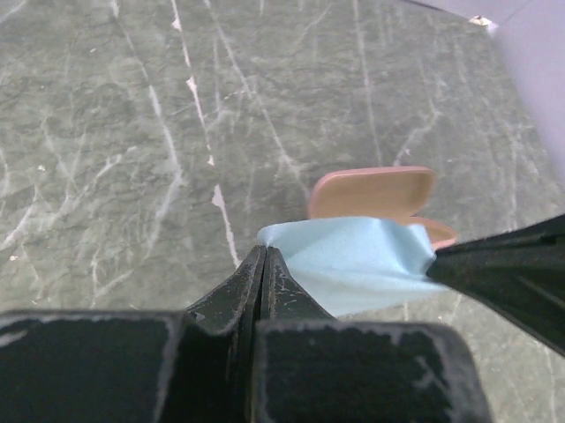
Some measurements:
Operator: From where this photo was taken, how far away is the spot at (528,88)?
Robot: 66.5 centimetres
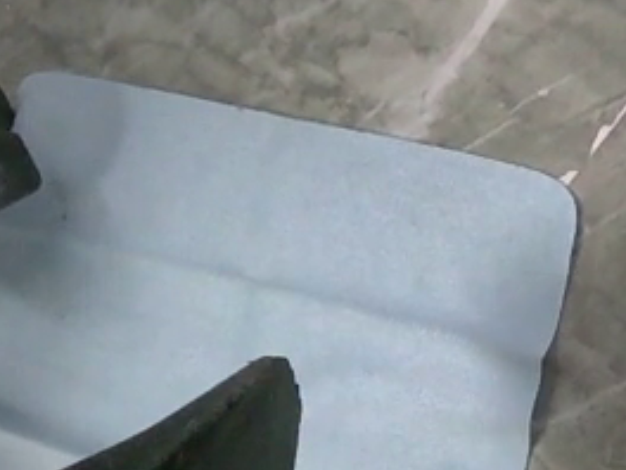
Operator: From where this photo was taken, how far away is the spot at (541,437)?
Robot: 18.3 centimetres
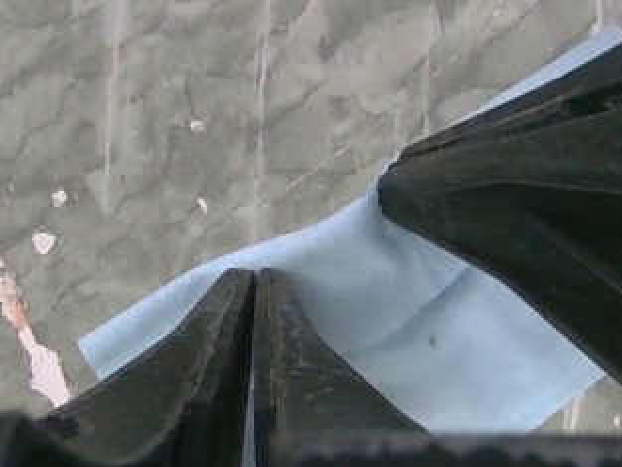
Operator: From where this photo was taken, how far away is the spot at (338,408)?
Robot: 8.5 centimetres
